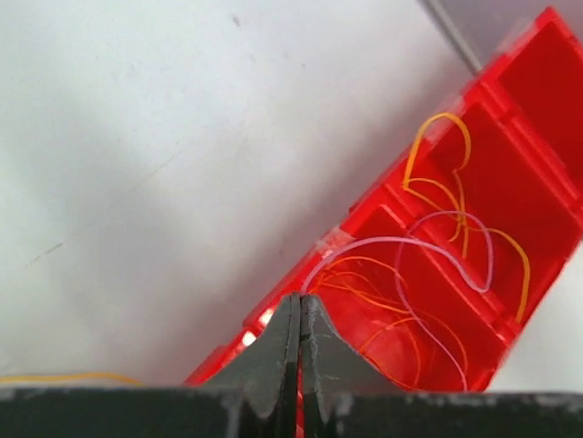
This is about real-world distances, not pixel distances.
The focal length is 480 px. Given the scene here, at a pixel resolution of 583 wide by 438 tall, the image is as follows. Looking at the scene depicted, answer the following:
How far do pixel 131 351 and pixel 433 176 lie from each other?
28.1 centimetres

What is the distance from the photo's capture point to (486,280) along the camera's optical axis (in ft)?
1.34

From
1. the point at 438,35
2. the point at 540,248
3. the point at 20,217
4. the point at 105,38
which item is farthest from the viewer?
the point at 438,35

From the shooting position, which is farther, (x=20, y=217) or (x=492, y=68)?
(x=492, y=68)

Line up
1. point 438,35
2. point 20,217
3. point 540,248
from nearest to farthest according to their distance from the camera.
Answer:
point 20,217 → point 540,248 → point 438,35

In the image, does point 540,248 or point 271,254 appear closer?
point 271,254

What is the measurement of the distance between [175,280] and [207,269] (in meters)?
0.02

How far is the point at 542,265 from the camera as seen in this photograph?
1.293ft

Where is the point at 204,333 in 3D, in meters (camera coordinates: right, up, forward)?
(-0.060, -0.079, 0.324)

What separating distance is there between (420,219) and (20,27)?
29.2cm

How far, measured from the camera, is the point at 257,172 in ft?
1.19

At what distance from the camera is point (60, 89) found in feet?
1.07

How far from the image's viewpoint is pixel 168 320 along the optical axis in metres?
0.32

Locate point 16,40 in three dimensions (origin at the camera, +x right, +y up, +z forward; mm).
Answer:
(-180, 116, 324)

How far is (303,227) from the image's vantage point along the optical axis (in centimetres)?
36.6

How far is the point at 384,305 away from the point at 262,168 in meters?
0.14

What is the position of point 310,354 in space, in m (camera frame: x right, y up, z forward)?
(0.004, -0.028, 0.095)

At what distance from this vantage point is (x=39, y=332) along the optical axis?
291 millimetres

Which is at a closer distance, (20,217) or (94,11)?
(20,217)

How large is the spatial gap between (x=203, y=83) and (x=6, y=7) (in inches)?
5.23

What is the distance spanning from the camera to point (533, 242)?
0.40m

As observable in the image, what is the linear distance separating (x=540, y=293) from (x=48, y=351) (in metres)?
0.37

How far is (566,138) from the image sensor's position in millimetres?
454
